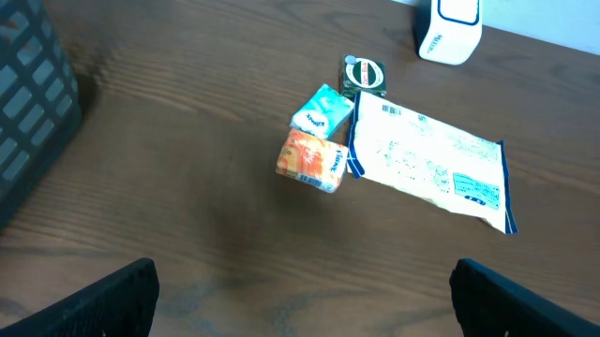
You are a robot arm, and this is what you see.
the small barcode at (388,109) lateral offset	Right: 10.8 cm
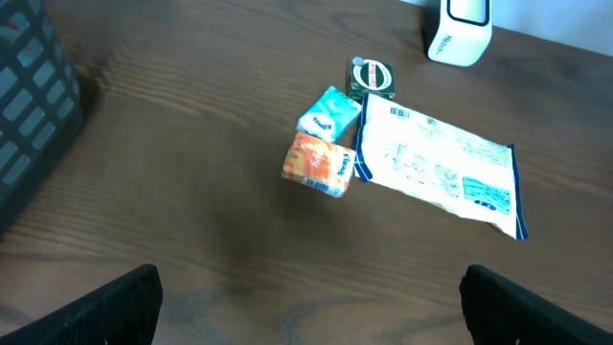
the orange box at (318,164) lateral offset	Right: 1.1 cm
